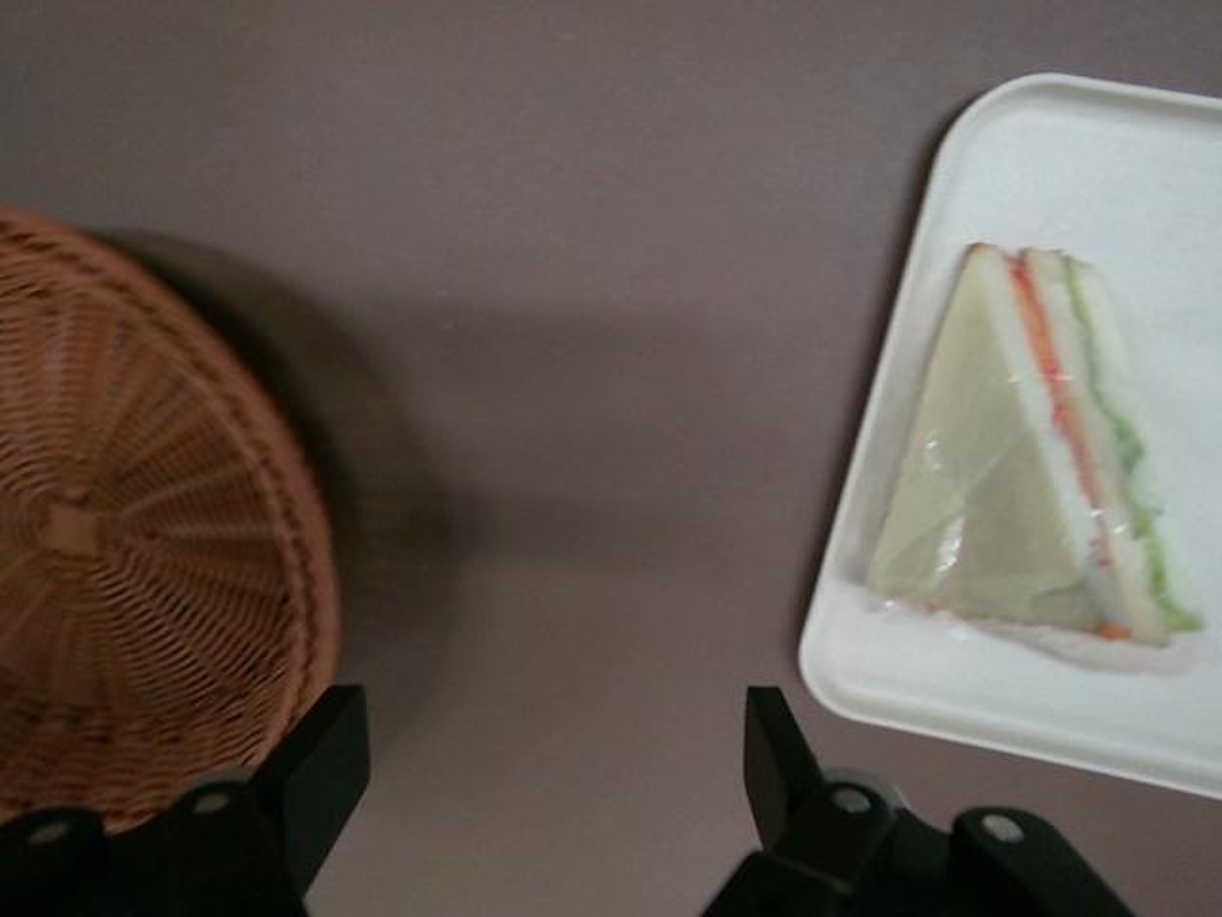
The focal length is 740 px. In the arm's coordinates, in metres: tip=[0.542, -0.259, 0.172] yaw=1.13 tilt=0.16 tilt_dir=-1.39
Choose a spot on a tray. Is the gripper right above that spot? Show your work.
Tray: at (1127, 172)
Going straight down, the gripper lands at: (636, 487)
Gap right in the picture ≈ 0.183 m
Gap up in the picture ≈ 0.127 m
Picture right, in the arm's axes = (cos(yaw), sin(yaw)) = (cos(1.13), sin(1.13)) = (0.427, 0.904)
Picture up, in the arm's axes = (-sin(yaw), cos(yaw)) = (-0.904, 0.427)
Move = gap right * picture right + gap up * picture up = 0.183 * (0.427, 0.904) + 0.127 * (-0.904, 0.427) = (-0.037, 0.220) m
Goal = tip + move = (0.542, -0.259) + (-0.037, 0.220) = (0.505, -0.039) m
Length of the move = sqrt((-0.037)^2 + 0.220^2) = 0.223 m
Lined up (within 0.02 m)? 0.223 >= 0.02, so no
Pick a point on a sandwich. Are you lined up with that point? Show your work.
Sandwich: at (1032, 459)
Going straight down, the gripper lands at: (636, 487)
Gap right in the picture ≈ 0.142 m
Gap up in the picture ≈ 0.029 m
Picture right, in the arm's axes = (cos(yaw), sin(yaw)) = (cos(1.13), sin(1.13)) = (0.427, 0.904)
Picture up, in the arm's axes = (-sin(yaw), cos(yaw)) = (-0.904, 0.427)
Move = gap right * picture right + gap up * picture up = 0.142 * (0.427, 0.904) + 0.029 * (-0.904, 0.427) = (0.034, 0.141) m
Goal = tip + move = (0.542, -0.259) + (0.034, 0.141) = (0.576, -0.118) m
Length of the move = sqrt(0.034^2 + 0.141^2) = 0.145 m
Lined up (within 0.02 m)? 0.145 >= 0.02, so no
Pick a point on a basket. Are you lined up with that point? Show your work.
Basket: at (153, 554)
Going straight down, the gripper lands at: (636, 487)
Gap right in the picture ≈ -0.227 m
Gap up in the picture ≈ -0.034 m
Picture right, in the arm's axes = (cos(yaw), sin(yaw)) = (cos(1.13), sin(1.13)) = (0.427, 0.904)
Picture up, in the arm's axes = (-sin(yaw), cos(yaw)) = (-0.904, 0.427)
Move = gap right * picture right + gap up * picture up = -0.227 * (0.427, 0.904) + (-0.034) * (-0.904, 0.427) = (-0.066, -0.220) m
Goal = tip + move = (0.542, -0.259) + (-0.066, -0.220) = (0.476, -0.479) m
Length of the move = sqrt((-0.066)^2 + (-0.220)^2) = 0.230 m
Lined up (within 0.02 m)? 0.230 >= 0.02, so no
